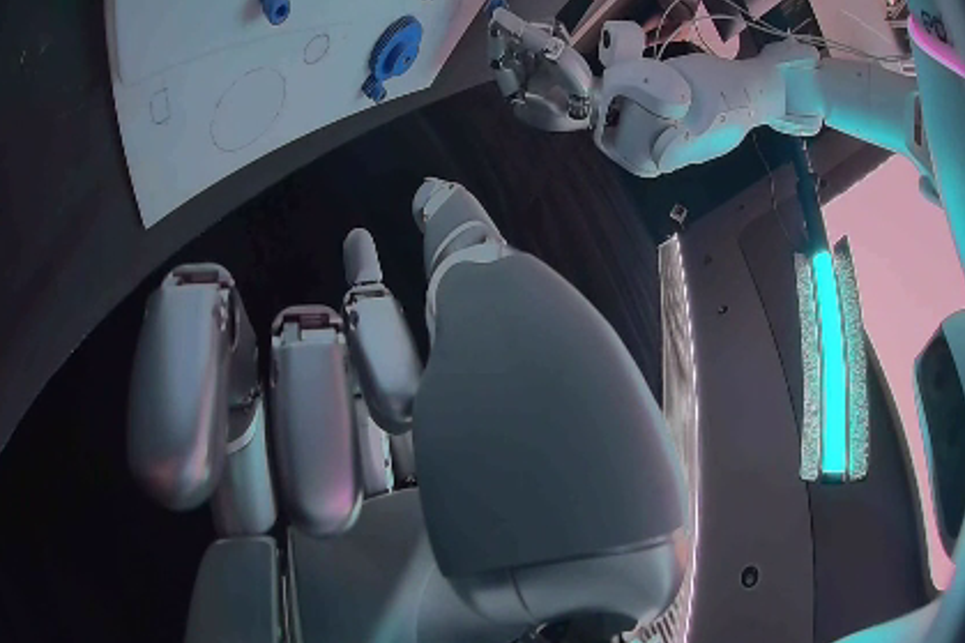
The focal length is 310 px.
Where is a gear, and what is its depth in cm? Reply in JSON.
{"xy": [392, 44], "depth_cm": 24.6}
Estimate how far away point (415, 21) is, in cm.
24.5
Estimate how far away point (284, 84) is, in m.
0.190
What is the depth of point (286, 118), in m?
0.223
